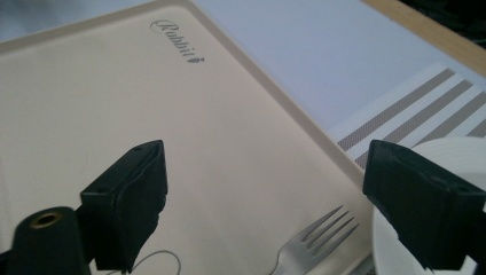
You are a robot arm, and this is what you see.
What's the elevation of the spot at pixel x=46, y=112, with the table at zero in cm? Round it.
It's 0 cm up.
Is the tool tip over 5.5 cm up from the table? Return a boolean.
true
